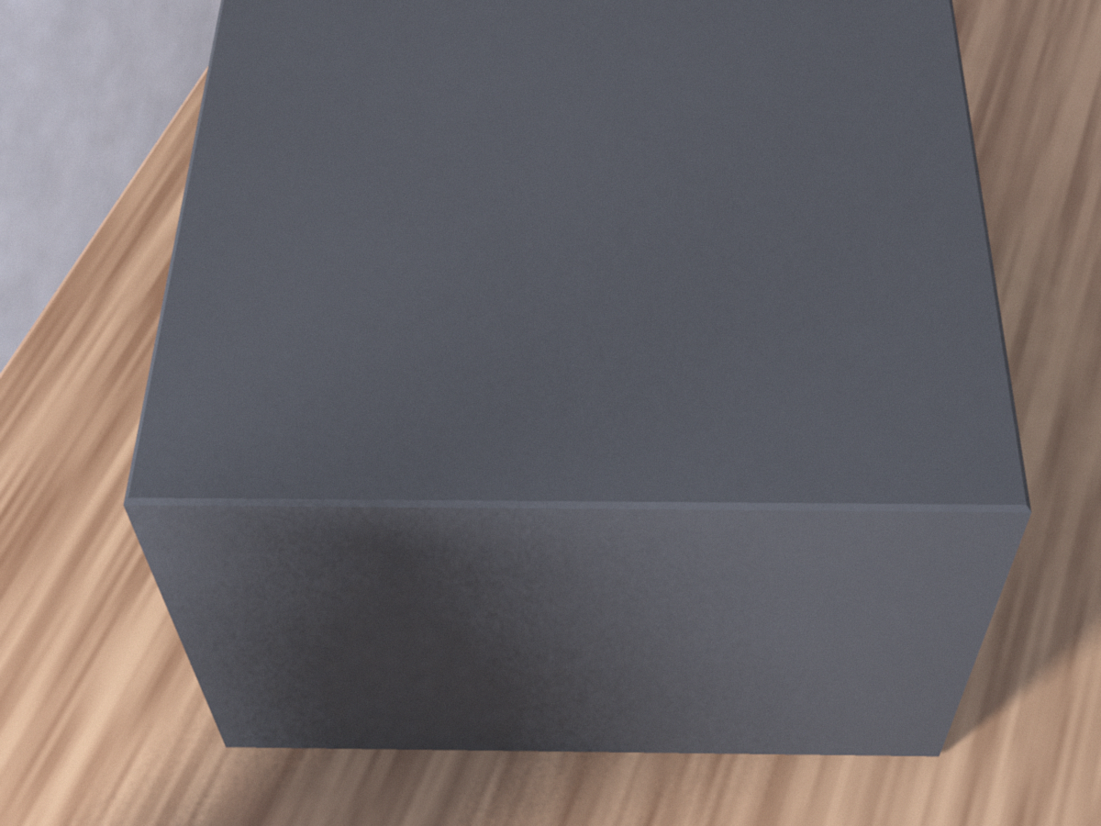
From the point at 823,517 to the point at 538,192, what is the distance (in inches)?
2.99

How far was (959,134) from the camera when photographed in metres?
0.300

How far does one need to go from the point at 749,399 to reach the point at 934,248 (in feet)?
0.143

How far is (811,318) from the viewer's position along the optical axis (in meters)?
0.278

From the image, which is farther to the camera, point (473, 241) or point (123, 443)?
point (123, 443)

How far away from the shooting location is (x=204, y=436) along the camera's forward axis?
0.268m

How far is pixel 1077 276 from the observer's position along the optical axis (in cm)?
39.4

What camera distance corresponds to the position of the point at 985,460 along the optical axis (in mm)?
262

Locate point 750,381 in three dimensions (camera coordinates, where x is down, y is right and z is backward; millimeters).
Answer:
(-5, 31, -271)

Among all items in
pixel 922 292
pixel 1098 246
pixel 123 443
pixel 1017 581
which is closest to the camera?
pixel 922 292

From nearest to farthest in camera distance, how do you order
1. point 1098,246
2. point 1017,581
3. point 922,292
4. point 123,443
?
point 922,292, point 1017,581, point 123,443, point 1098,246

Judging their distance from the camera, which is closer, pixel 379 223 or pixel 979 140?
pixel 379 223

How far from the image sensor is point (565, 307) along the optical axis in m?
0.280

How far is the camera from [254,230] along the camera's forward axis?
0.956 ft

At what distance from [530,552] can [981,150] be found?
199 millimetres

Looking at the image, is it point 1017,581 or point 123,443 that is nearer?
point 1017,581

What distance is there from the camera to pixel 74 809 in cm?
32.7

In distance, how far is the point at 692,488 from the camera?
0.260 meters

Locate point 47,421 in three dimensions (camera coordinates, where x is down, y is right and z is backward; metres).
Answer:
(0.002, -0.109, -0.378)

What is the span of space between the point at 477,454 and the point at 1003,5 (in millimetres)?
246

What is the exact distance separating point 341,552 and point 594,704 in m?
0.066

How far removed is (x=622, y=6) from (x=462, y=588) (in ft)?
0.370

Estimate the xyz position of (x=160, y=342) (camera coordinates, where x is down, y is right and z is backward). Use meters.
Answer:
(-0.011, -0.062, -0.278)
